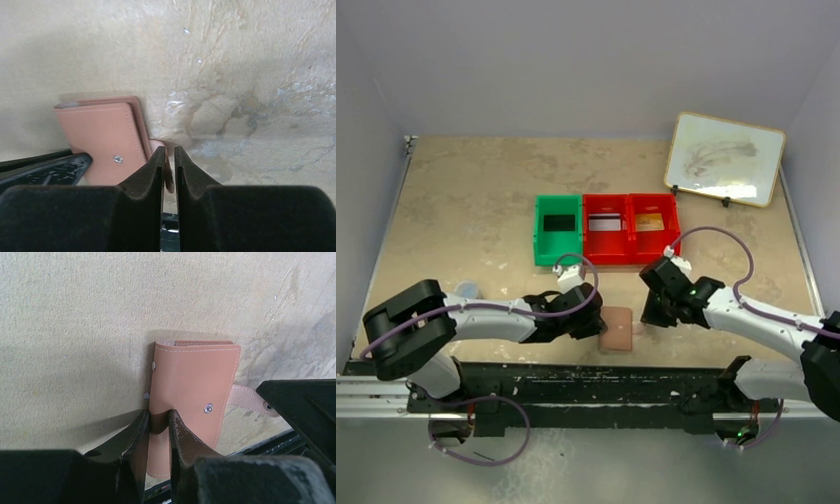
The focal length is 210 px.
The gripper's remaining advance to be level with the cover near (x=194, y=388) is 0.5 inches.
The horizontal offset in the image from the tool tip to the cover near (x=194, y=388) is 1.0 inches to the right.
